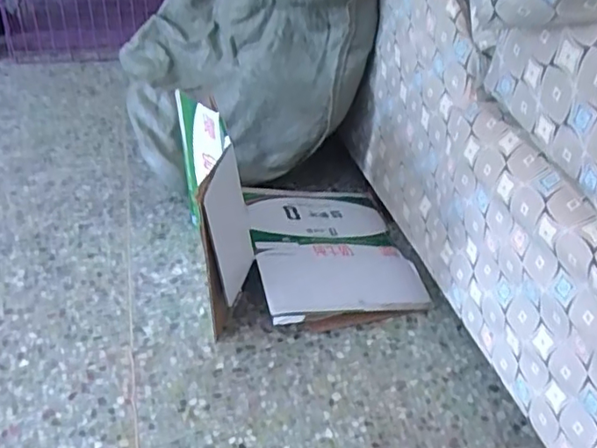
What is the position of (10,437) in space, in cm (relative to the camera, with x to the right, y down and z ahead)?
(-44.0, 32.6, 93.2)

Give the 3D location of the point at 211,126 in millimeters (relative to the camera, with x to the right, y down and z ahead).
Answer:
(-156, -173, 1092)

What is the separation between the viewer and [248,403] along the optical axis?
1007mm

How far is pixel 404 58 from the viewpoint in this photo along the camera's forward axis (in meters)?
1.130

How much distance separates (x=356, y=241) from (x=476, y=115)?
42.2 cm

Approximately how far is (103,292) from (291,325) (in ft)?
1.192

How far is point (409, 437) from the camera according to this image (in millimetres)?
966

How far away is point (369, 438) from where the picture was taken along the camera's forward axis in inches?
37.97

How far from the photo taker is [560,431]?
0.843 meters

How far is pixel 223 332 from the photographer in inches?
44.42

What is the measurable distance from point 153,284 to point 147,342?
0.486 ft

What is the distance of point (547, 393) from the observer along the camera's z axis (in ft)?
2.796

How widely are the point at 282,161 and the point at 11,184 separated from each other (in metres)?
0.653

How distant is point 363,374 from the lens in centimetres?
105.8

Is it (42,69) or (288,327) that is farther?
(42,69)

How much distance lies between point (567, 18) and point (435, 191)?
0.467 metres

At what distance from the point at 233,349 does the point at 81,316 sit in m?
0.293

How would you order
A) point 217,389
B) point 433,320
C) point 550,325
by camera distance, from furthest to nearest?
point 433,320, point 217,389, point 550,325

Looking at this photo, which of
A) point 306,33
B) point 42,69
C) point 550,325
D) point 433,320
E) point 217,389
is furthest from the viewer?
point 42,69

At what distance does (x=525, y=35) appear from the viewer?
0.772 m

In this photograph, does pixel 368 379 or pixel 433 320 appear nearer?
pixel 368 379

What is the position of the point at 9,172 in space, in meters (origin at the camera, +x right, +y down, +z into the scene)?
(-0.712, -0.126, 1.504)
